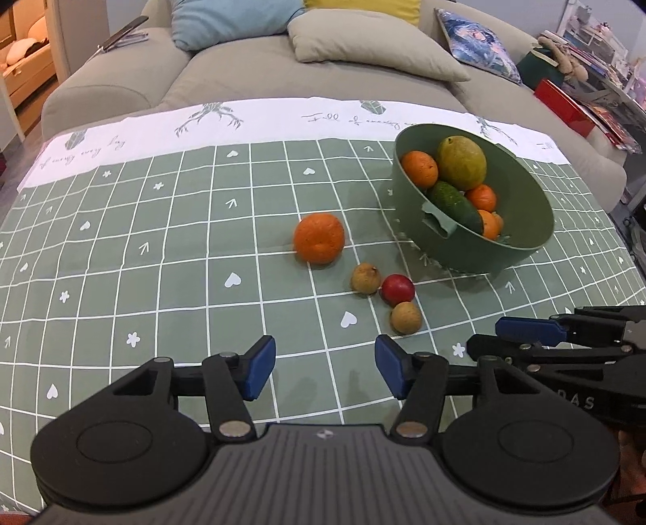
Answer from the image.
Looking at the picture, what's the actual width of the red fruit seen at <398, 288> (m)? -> 0.030 m.
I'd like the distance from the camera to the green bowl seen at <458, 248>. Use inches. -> 9.6 in.
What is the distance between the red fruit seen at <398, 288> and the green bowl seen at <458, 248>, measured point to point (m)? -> 0.064 m.
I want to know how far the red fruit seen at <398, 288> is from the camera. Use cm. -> 25.4 cm.
